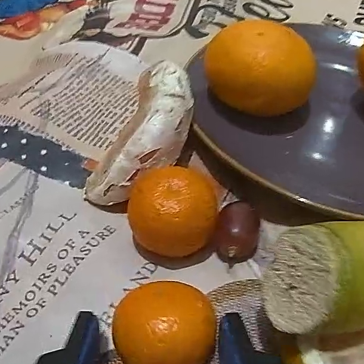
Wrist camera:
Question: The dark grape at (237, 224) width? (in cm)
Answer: Approx. 1.8 centimeters.

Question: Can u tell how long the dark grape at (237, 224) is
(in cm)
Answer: Approx. 2.6 centimeters.

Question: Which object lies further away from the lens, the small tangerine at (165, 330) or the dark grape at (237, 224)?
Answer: The dark grape.

